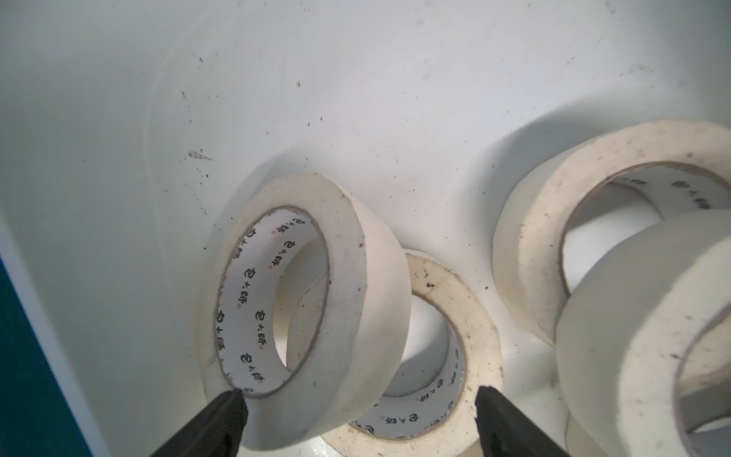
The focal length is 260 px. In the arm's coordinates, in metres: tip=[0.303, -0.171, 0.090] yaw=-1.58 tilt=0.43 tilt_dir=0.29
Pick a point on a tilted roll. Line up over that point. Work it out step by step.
Tilted roll: pixel (347, 277)
Going straight down, the gripper lands at: (362, 381)
Gap right in the image ≈ -0.004 m
Gap up in the image ≈ 0.038 m
Image right, in the arm's axes = (cos(yaw), sin(yaw)) = (cos(-1.58), sin(-1.58)) = (-0.009, -1.000)
Image up, in the arm's axes = (-sin(yaw), cos(yaw)) = (1.000, -0.009)
Move = gap right × image right + gap up × image up = -0.004 × (-0.009, -1.000) + 0.038 × (1.000, -0.009) = (0.038, 0.004) m
New position = tip + move = (0.303, -0.171) + (0.038, 0.004) = (0.341, -0.167) m
Distance to move = √(0.038² + 0.004²) = 0.038 m
Lined up already (within 0.02 m)? 0.038 ≥ 0.02, so no
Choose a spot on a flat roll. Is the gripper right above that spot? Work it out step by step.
Flat roll: pixel (475, 328)
Going straight down, the gripper lands at: (362, 381)
Gap right in the image ≈ 0.052 m
Gap up in the image ≈ 0.005 m
Image right, in the arm's axes = (cos(yaw), sin(yaw)) = (cos(-1.58), sin(-1.58)) = (-0.009, -1.000)
Image up, in the arm's axes = (-sin(yaw), cos(yaw)) = (1.000, -0.009)
Move = gap right × image right + gap up × image up = 0.052 × (-0.009, -1.000) + 0.005 × (1.000, -0.009) = (0.005, -0.052) m
New position = tip + move = (0.303, -0.171) + (0.005, -0.052) = (0.308, -0.223) m
Distance to move = √(0.005² + (-0.052)²) = 0.052 m
Lined up (within 0.02 m)? 0.052 ≥ 0.02, so no
